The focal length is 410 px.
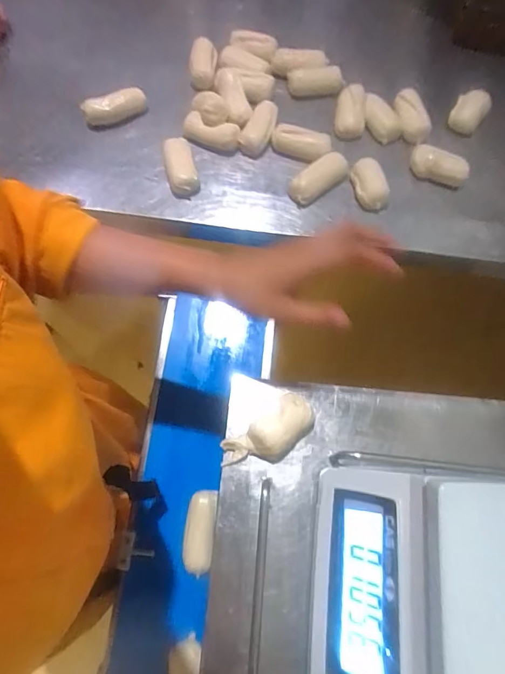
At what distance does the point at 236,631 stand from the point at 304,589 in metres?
0.071

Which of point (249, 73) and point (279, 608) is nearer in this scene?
point (279, 608)

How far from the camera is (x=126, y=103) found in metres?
0.642

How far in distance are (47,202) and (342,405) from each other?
335 millimetres

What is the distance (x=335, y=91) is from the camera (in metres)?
0.656

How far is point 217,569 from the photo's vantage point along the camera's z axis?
1.251ft

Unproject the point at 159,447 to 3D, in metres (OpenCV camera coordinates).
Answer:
(-0.139, 0.167, 0.611)

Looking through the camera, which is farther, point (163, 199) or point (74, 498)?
point (163, 199)

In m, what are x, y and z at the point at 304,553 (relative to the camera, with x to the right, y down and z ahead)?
(0.048, 0.203, 0.380)

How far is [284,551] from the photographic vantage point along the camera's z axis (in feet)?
1.261

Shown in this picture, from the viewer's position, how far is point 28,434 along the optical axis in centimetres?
21.0

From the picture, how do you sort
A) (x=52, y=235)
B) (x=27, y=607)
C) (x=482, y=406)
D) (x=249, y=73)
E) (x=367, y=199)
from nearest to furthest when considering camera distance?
(x=27, y=607) → (x=52, y=235) → (x=482, y=406) → (x=367, y=199) → (x=249, y=73)

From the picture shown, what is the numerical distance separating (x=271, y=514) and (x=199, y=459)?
0.228m

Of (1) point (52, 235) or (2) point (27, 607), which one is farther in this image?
(1) point (52, 235)

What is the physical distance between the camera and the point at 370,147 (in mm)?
639

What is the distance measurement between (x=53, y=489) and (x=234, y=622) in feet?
0.809

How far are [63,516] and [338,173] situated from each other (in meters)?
0.556

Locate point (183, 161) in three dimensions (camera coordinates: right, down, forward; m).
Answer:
(-0.105, -0.267, 0.616)

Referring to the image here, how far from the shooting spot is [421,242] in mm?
584

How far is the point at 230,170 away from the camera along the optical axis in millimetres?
636

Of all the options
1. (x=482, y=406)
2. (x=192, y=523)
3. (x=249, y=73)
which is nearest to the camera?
(x=482, y=406)

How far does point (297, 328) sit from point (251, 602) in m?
0.718

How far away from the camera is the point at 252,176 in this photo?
632 mm
